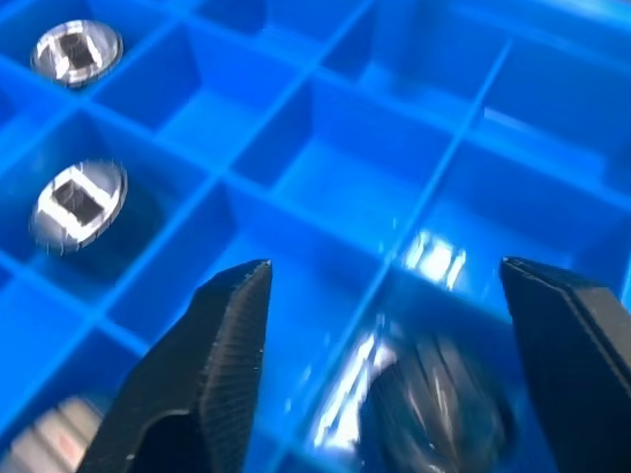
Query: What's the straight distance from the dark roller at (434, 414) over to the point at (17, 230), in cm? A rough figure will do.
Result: 14 cm
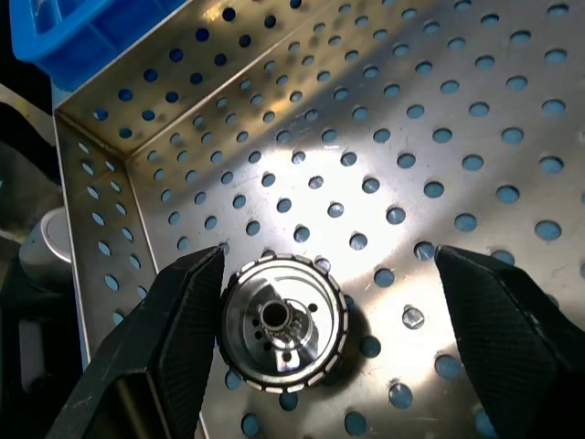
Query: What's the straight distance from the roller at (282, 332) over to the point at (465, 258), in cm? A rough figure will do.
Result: 5 cm
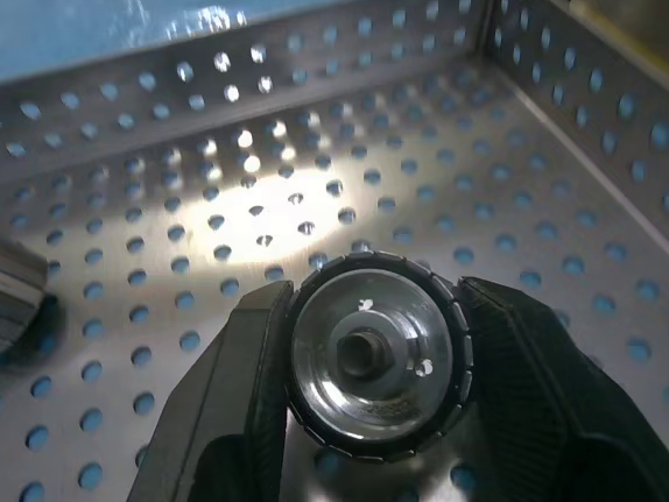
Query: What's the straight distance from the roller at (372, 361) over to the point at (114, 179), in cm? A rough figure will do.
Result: 15 cm
